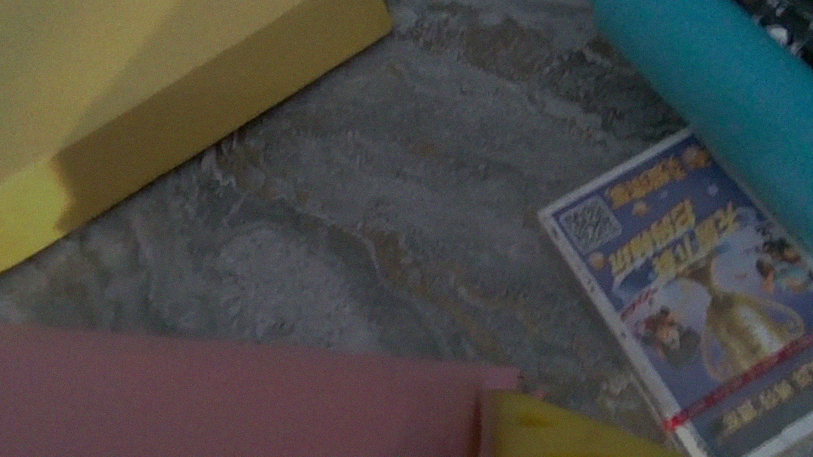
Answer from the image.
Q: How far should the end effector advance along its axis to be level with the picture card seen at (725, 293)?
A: Approximately 6 cm
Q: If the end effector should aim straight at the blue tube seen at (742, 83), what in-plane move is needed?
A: Right 8 cm, then up 3 cm
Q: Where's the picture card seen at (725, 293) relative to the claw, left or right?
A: Right
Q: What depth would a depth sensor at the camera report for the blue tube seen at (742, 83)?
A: Approximately 16 cm
